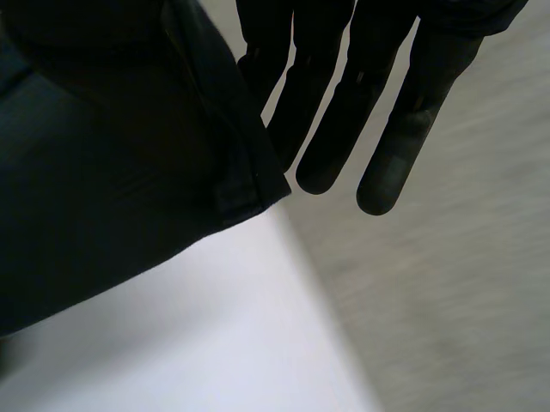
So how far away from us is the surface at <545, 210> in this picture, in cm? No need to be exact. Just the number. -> 48
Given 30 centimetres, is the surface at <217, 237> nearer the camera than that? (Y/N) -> N
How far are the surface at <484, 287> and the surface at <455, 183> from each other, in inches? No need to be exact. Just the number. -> 7
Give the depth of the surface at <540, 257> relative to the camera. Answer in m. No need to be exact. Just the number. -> 0.48
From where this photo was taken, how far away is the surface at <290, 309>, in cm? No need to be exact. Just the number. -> 54
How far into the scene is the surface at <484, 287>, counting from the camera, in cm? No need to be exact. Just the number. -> 52
